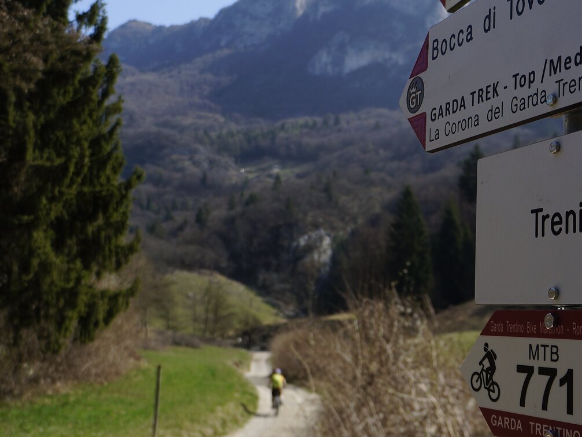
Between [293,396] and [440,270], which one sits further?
[440,270]

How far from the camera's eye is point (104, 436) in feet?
43.0

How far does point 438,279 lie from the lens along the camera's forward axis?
63201 millimetres

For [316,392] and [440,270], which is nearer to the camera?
[316,392]

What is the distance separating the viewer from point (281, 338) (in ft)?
114

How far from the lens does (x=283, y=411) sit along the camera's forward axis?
883 inches

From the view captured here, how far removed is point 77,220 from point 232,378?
14.2m

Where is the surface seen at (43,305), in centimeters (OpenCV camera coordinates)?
(-578, 202, 1481)

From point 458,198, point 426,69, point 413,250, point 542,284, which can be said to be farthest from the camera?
point 458,198

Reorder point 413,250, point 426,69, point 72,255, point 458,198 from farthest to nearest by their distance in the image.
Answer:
point 458,198 > point 413,250 > point 72,255 > point 426,69

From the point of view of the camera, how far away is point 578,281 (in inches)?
69.4

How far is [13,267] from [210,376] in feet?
44.8

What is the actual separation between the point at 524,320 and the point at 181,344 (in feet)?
159

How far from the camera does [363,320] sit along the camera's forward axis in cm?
1024

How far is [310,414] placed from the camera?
12205 millimetres

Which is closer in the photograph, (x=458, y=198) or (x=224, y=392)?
(x=224, y=392)

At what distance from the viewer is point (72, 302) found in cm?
1541

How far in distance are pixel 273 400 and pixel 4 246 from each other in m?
11.4

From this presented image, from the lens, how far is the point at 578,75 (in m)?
1.92

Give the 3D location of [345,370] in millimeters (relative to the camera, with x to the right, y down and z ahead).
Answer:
(864, 2388, 9795)

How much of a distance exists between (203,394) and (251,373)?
1748 centimetres

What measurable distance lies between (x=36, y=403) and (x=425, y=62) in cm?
1547

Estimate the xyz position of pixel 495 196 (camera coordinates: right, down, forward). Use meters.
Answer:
(0.71, -0.08, 2.15)
